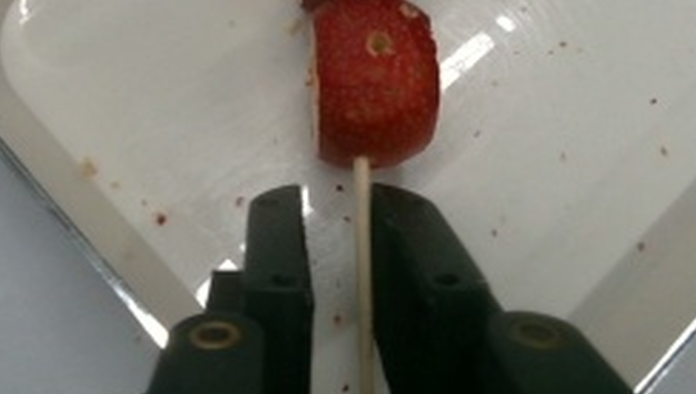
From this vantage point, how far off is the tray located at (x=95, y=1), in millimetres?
Approximately 132 mm
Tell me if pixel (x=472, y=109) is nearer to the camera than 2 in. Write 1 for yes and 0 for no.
0
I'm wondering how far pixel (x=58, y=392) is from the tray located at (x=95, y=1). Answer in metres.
Approximately 0.083 m
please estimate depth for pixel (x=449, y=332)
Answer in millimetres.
Approximately 74 mm
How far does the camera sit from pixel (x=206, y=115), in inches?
Approximately 5.0 in
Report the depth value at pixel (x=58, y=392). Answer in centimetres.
Approximately 10.9 cm
